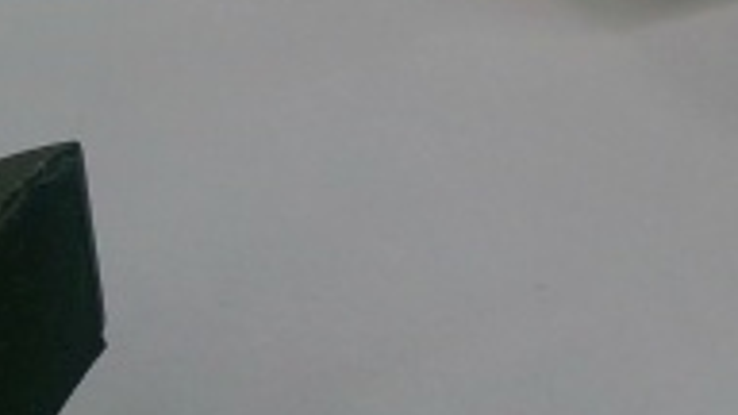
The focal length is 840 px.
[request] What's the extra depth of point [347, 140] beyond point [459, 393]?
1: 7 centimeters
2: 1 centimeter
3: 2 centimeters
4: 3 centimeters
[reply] 1: 7 centimeters
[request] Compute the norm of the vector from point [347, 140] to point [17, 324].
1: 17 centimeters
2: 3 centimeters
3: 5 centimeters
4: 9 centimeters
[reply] 1: 17 centimeters
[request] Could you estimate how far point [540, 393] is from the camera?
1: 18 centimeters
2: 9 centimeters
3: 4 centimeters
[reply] 1: 18 centimeters
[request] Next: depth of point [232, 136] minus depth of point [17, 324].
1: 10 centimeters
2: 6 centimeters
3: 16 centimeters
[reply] 3: 16 centimeters
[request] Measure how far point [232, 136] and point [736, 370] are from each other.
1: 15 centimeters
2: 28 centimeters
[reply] 1: 15 centimeters
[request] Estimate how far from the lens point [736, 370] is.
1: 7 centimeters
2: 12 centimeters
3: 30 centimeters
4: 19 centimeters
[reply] 4: 19 centimeters
